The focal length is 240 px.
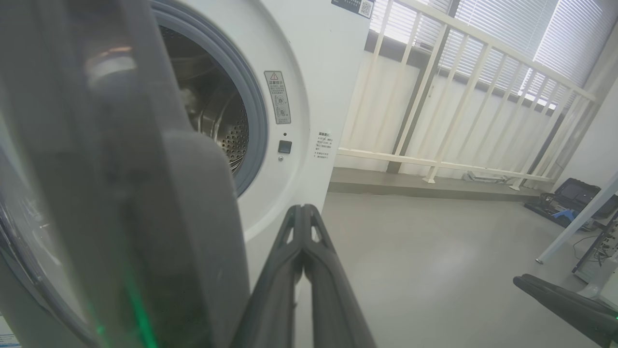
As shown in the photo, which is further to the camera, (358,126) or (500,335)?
(358,126)

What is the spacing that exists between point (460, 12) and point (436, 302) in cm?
152.1

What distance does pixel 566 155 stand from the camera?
186.7 centimetres

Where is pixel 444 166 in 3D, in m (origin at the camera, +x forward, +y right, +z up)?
(1.659, 0.960, 0.141)

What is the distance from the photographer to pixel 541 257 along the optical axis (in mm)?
1128

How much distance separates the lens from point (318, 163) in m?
0.427

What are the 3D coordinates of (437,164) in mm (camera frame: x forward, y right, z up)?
(1641, 898, 153)

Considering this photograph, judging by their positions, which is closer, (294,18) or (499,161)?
(294,18)

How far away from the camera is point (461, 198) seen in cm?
169.6

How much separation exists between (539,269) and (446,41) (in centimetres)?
127.8

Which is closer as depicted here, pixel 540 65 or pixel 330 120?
pixel 330 120

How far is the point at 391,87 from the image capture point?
4.663ft

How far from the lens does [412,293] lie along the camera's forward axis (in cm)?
80.3

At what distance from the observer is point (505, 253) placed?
1159 mm

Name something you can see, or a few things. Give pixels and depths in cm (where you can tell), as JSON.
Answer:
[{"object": "white railing", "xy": [434, 97], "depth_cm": 146.9}, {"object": "door", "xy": [120, 193]}]

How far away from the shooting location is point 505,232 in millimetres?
1372

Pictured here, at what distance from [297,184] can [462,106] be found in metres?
1.530

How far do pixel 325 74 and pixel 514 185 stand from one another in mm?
2350
